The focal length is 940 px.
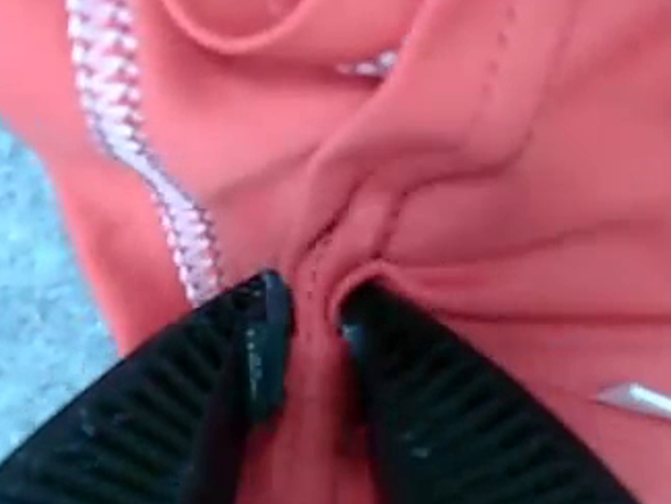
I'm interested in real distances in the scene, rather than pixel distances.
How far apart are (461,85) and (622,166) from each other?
0.026 m

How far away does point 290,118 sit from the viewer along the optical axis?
120mm

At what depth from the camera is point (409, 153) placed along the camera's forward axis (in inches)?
4.80

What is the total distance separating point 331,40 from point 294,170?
0.018 m

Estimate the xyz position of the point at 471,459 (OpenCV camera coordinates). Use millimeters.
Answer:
(13, 20, 95)

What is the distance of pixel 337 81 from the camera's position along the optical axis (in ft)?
0.397

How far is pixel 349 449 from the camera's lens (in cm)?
13.4

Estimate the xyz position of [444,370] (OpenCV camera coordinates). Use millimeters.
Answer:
(12, 13, 109)

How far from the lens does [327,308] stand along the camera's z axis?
130 mm

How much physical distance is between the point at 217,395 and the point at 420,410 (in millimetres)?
22

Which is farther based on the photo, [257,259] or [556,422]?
[257,259]

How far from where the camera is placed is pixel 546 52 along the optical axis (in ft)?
0.395

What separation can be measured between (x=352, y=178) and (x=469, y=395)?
1.33 inches

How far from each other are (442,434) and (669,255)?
53 millimetres

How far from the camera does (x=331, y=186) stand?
12.3 cm

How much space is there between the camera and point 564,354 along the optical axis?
14.1cm

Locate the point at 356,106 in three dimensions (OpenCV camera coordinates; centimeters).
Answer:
(0.3, -1.9, 12.0)

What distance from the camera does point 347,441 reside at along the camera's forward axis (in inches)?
5.25

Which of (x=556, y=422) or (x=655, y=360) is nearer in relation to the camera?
(x=556, y=422)
